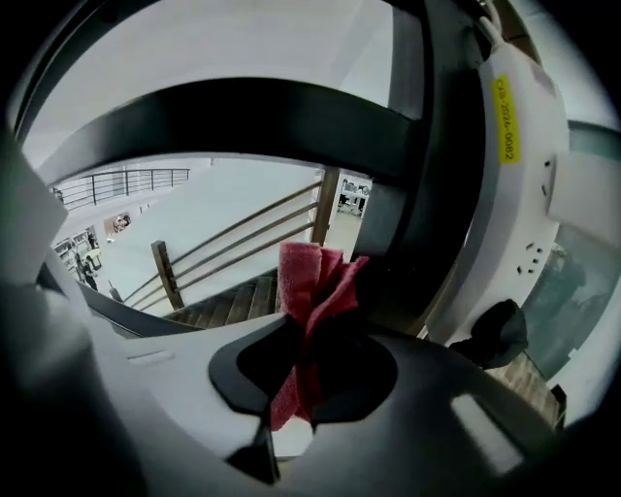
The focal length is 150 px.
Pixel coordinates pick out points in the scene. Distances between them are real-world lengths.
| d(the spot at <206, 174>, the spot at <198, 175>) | 84 mm |
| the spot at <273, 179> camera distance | 1188 mm |
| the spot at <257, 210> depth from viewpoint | 1270 mm |
